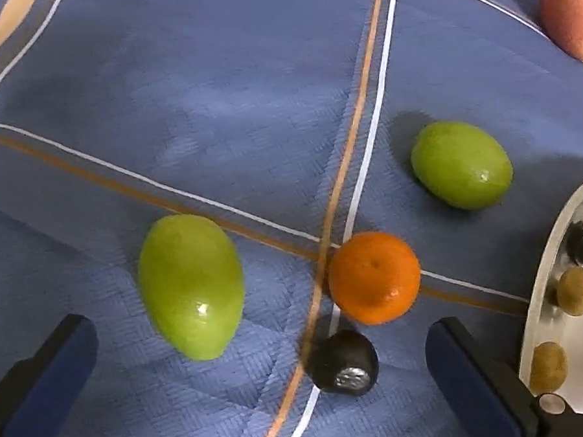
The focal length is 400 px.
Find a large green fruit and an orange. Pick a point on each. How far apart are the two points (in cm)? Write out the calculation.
Large green fruit: pixel (191, 272), depth ≈ 12.8 cm
Orange: pixel (374, 272), depth ≈ 13.8 cm
Gap across the image ≈ 6.4 cm
Depth gap = 13.8 - 12.8 = 1.0 cm
Distance = √(gap across the image² + depth gap²) = √(6.4² + 1.0²) = 6.5 cm
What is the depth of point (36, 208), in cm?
16.1
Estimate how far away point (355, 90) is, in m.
0.196
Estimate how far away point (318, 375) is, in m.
0.139
